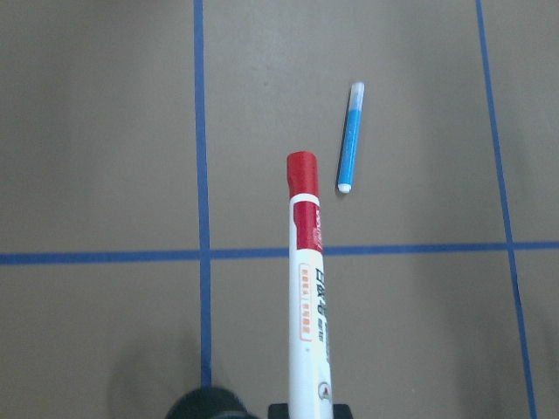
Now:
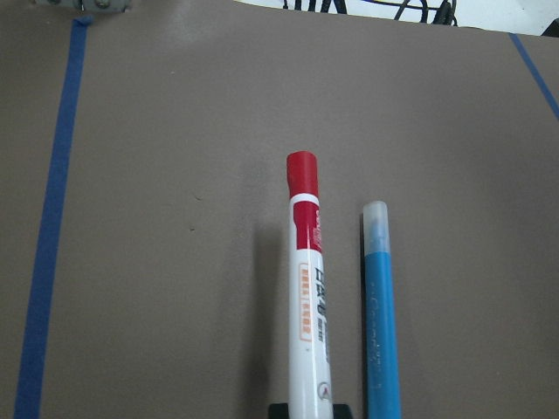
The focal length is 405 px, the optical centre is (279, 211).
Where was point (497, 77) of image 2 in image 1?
[454, 49]
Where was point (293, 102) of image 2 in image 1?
[324, 55]
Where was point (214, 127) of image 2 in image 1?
[278, 68]
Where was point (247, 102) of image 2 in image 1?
[298, 52]
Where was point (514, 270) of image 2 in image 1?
[428, 171]
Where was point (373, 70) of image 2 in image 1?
[375, 36]
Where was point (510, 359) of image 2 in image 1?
[414, 212]
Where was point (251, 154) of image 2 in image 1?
[299, 88]
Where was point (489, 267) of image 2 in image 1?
[415, 168]
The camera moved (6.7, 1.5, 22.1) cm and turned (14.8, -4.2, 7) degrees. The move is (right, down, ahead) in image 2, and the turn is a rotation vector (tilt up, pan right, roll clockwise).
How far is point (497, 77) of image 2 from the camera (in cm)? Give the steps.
Same point in image 1: (454, 49)
Lens distortion: small
Corrected for the turn = (454, 49) rotated by (-14.8, 4.2, -7) degrees = (462, 137)
Parallax in y = 137 - 77 = 60 px
Pixels from centre = 137 - 211 = -74 px
Depth = (focal length × move down - pixels from centre × move ahead) / parallax = (405 × 1.5 - (-74) × 22.1) / 60 = (607.5 - (-1635.4)) / 60 = 2242.9 / 60 = 37.4 cm
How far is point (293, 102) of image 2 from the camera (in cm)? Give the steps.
Same point in image 1: (324, 55)
Lens distortion: small
Corrected for the turn = (324, 55) rotated by (-14.8, 4.2, -7) degrees = (338, 160)
Parallax in y = 160 - 102 = 58 px
Pixels from centre = 160 - 211 = -51 px
Depth = (focal length × move down - pixels from centre × move ahead) / parallax = (405 × 1.5 - (-51) × 22.1) / 58 = (607.5 - (-1127.1)) / 58 = 1734.6 / 58 = 29.9 cm
